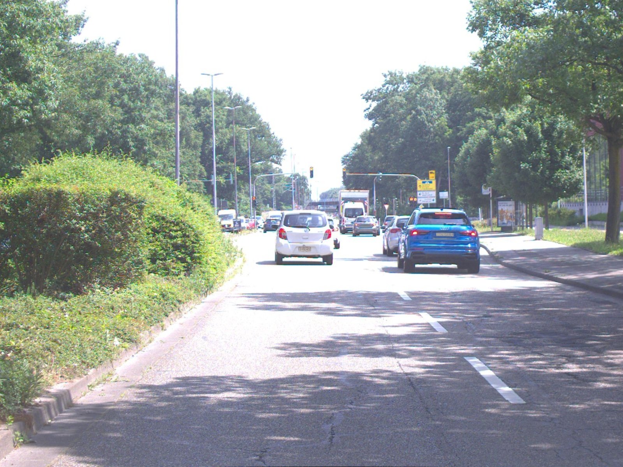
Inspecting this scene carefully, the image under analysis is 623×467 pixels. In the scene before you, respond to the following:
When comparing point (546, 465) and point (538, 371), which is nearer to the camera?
point (546, 465)

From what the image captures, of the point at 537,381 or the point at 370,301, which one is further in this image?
the point at 370,301

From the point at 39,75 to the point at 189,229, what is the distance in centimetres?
4112

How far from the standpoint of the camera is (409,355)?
14.0 metres

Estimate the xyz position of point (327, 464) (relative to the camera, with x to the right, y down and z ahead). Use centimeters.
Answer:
(10, 136, 792)

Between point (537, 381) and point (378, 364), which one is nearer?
point (537, 381)

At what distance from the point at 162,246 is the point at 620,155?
2476 centimetres

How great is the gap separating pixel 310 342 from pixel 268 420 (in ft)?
18.2

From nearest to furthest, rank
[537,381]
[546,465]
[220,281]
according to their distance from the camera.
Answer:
1. [546,465]
2. [537,381]
3. [220,281]

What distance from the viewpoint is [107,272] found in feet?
61.7

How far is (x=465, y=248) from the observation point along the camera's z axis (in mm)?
31363

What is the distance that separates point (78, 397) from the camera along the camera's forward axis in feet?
33.3

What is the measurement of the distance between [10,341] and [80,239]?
6.73 m

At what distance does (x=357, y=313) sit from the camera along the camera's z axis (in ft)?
62.7

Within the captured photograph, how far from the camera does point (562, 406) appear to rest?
1023 centimetres

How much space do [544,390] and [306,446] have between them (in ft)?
10.9

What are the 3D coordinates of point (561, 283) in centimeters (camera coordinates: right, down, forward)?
(516, 102, 2751)

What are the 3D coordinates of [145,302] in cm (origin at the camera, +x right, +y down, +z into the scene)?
(-206, 86, 1659)

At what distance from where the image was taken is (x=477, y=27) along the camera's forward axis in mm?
43392

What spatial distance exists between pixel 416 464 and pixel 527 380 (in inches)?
159

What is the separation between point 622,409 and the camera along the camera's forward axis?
401 inches

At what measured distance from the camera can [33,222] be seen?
1757 centimetres

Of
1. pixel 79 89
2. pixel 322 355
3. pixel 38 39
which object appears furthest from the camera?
pixel 79 89
